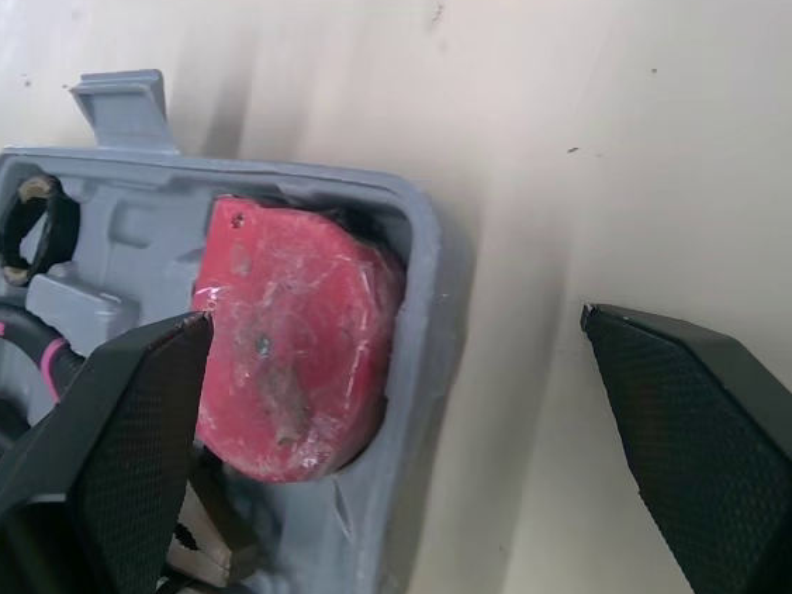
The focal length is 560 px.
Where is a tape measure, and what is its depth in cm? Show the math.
Pixel: (293, 358)
Edges: (264, 480), (312, 213)
Size in pixels = sqrt((312 - 264)**2 + (480 - 213)**2) = 271 px
Actual size ~ 5.6 cm
Depth = focal length * actual size / size in pixels = 560 * 5.6 / 271 = 11.6 cm
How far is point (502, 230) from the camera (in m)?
0.108
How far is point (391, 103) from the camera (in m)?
0.126
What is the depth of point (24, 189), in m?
0.204
